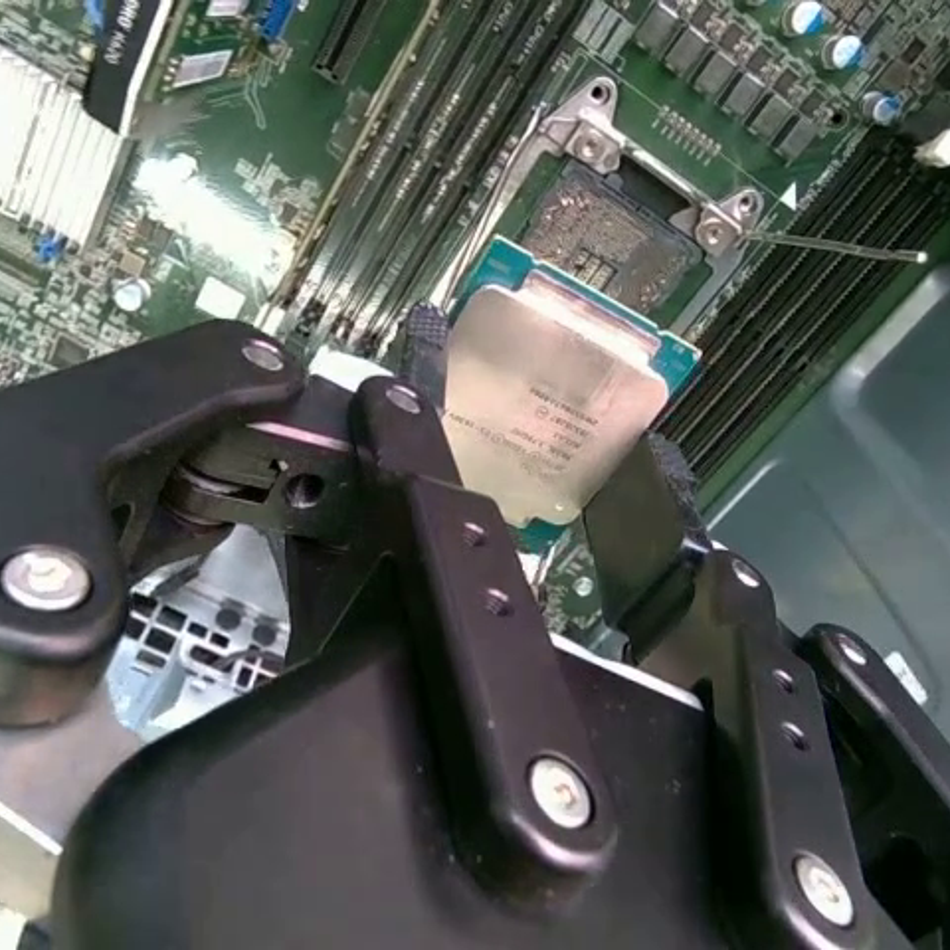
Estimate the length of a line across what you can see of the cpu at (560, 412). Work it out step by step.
Real span ≈ 4.2 cm
Opposite edges: (449, 330), (622, 457)
Span in the image = sqrt((622 - 449)^2 + (457 - 330)^2) = 215 px
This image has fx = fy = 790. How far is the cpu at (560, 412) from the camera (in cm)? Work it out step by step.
Distance from the camera = focal length * real span / span in the image = 790 * 4.2 / 215 = 15.4 cm
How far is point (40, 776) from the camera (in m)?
0.06
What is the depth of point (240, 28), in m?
0.19
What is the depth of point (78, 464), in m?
0.07
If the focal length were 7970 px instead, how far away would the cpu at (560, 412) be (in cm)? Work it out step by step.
Distance from the camera = focal length * real span / span in the image = 7970 * 4.2 / 215 = 155.7 cm
